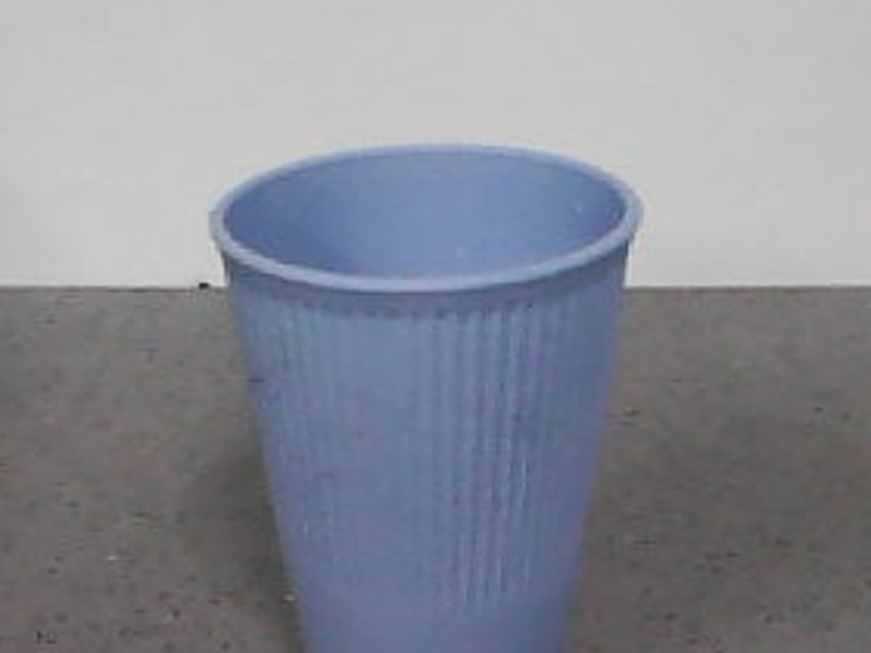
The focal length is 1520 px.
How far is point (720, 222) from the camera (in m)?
0.517
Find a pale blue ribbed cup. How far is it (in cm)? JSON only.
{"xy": [427, 290], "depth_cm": 25.8}
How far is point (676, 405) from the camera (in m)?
0.452
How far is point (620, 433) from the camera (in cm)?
43.9
